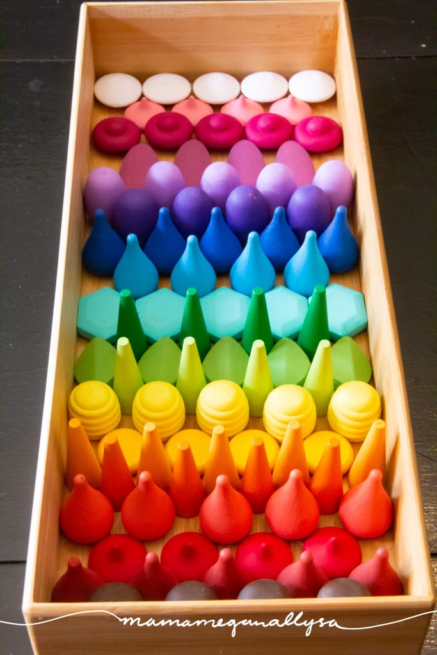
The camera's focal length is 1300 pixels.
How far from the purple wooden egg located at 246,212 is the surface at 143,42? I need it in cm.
About 17 centimetres.
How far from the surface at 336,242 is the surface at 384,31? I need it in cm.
About 26 centimetres.
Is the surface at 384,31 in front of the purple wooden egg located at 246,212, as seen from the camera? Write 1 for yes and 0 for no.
0
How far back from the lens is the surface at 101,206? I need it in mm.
About 773 millimetres.
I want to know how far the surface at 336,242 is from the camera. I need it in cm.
About 74 centimetres.
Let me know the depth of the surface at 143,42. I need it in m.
About 0.86 metres.
